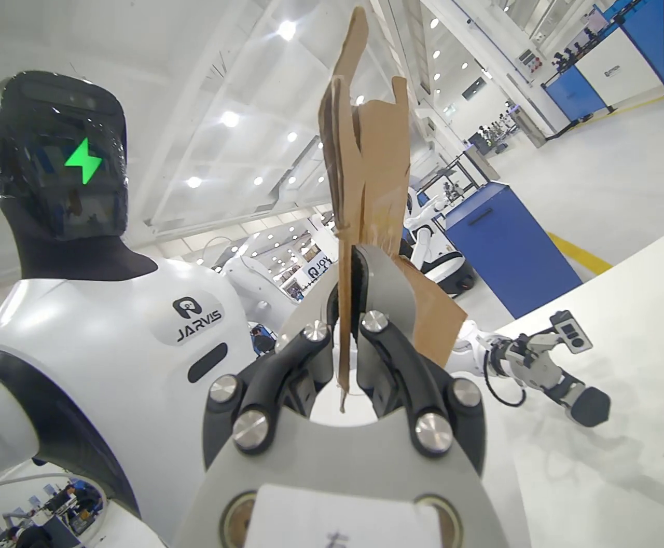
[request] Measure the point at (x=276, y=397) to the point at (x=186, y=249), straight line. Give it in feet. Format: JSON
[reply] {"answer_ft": 18.3}
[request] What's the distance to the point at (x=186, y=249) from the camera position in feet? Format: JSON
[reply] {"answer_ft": 15.6}
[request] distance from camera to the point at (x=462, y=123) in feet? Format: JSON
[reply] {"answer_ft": 18.6}
